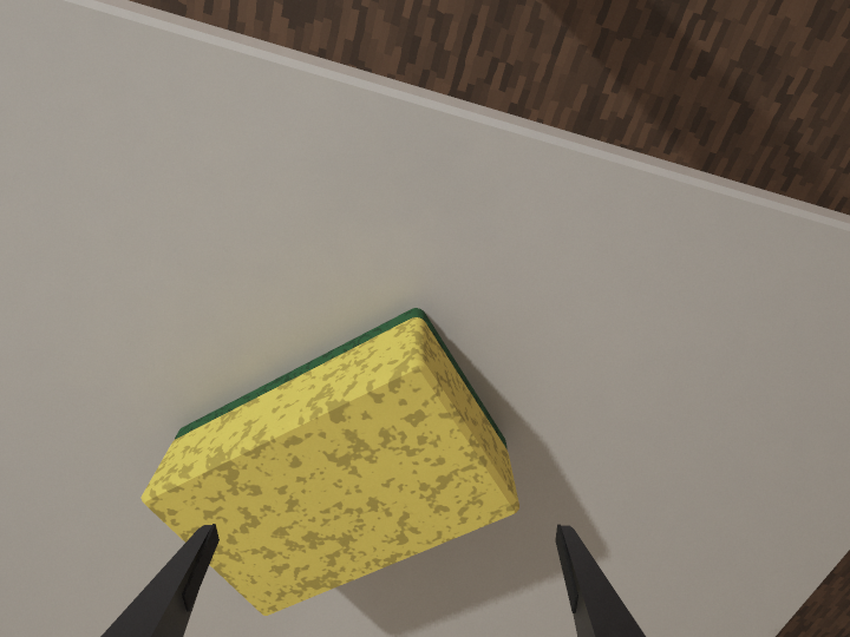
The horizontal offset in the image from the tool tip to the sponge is two centimetres to the left.
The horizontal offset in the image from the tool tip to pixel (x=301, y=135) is three centimetres to the left.
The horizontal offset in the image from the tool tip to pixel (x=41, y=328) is twelve centimetres to the left.
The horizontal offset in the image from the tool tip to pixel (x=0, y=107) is eleven centimetres to the left.
